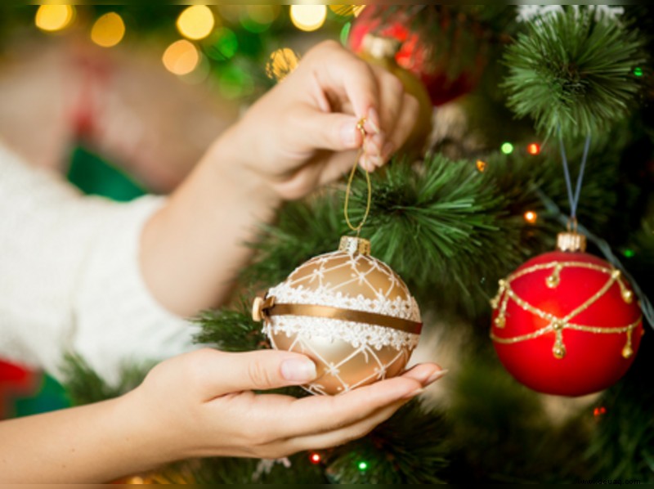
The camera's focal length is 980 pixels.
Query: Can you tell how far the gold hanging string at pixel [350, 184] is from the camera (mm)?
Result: 558 mm
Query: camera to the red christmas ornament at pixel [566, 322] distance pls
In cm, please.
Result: 53.6 cm
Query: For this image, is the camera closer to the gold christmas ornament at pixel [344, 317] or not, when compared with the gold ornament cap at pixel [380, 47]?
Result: yes
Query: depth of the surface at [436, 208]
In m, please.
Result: 0.543 m
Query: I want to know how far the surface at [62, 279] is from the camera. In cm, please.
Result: 86.7 cm
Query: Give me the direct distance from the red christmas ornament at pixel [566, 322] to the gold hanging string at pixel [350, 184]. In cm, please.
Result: 14.2 cm
